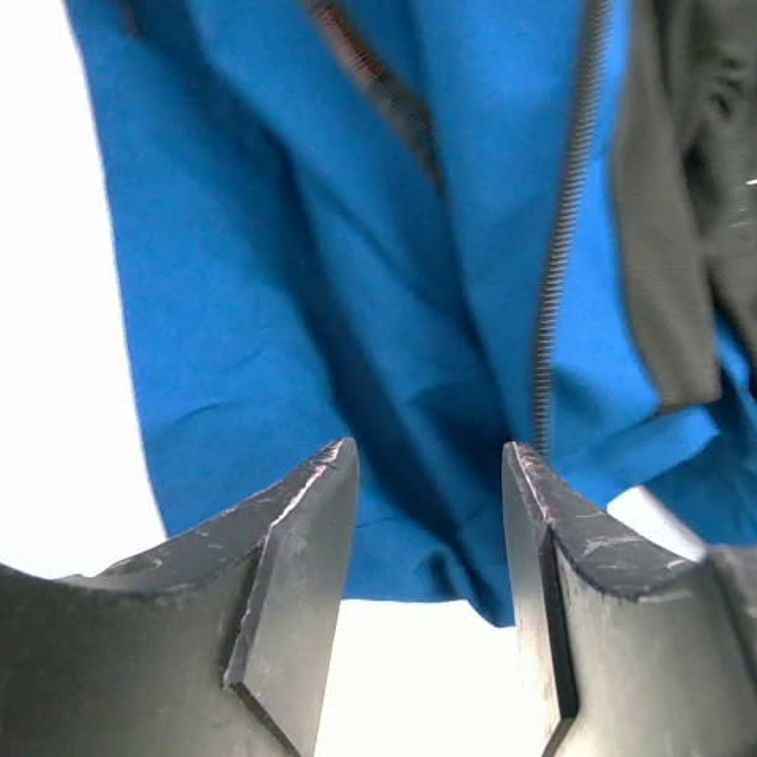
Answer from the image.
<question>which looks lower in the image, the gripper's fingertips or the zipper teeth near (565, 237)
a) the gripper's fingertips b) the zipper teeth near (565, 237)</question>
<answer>a</answer>
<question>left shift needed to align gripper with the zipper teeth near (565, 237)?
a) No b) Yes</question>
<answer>a</answer>
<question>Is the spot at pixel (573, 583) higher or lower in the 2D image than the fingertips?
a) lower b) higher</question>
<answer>a</answer>
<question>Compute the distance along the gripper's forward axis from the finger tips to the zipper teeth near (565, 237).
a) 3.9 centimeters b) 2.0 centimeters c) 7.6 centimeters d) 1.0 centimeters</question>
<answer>c</answer>
